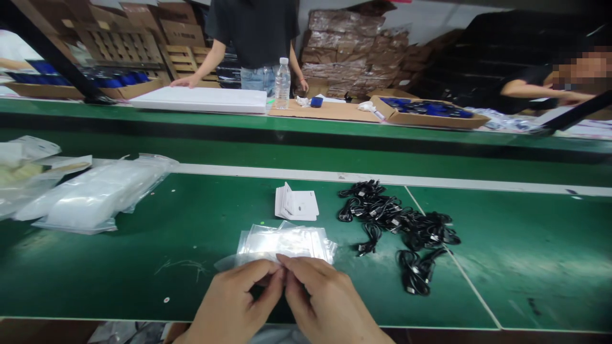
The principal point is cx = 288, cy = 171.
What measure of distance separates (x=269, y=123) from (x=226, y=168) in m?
0.369

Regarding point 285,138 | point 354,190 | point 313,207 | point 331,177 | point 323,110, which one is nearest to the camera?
point 313,207

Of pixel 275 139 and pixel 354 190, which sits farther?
pixel 275 139

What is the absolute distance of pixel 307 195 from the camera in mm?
336

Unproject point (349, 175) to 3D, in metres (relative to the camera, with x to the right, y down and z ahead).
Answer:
(0.165, 0.013, 0.405)

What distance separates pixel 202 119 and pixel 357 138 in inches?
26.69

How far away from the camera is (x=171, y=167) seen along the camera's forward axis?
37.3cm

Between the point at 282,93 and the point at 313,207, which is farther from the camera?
the point at 282,93

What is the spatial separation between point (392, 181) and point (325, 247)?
10.91 inches

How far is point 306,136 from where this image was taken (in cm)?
61.6

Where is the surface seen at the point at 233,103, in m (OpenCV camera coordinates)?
(-0.234, -0.387, 0.634)

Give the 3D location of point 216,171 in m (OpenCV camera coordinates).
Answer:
(-0.185, -0.001, 0.383)

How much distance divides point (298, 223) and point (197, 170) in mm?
301

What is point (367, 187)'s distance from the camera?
347 mm

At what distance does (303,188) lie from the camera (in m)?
0.356

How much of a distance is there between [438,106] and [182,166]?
120.1 centimetres

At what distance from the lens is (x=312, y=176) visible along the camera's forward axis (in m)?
0.389

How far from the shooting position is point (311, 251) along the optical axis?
0.251 metres

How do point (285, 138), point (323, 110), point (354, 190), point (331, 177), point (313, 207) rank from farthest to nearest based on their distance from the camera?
point (323, 110), point (285, 138), point (331, 177), point (354, 190), point (313, 207)

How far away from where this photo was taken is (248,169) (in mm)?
389

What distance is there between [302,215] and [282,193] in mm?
72

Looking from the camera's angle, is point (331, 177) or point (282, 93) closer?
point (331, 177)

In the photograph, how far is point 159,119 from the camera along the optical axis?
0.642 metres
